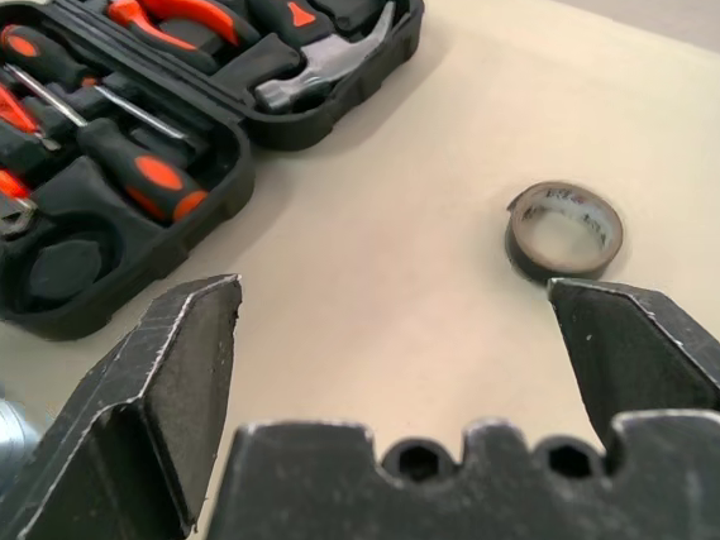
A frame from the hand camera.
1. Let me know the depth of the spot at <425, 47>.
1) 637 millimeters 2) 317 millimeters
2)
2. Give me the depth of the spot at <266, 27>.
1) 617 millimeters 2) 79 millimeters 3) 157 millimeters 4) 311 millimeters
4)
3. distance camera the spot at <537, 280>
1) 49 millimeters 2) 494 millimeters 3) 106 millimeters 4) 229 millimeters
4)
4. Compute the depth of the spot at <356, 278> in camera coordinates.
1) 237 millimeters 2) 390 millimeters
1)
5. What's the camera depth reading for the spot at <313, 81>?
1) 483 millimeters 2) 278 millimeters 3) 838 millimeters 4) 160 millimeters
2)
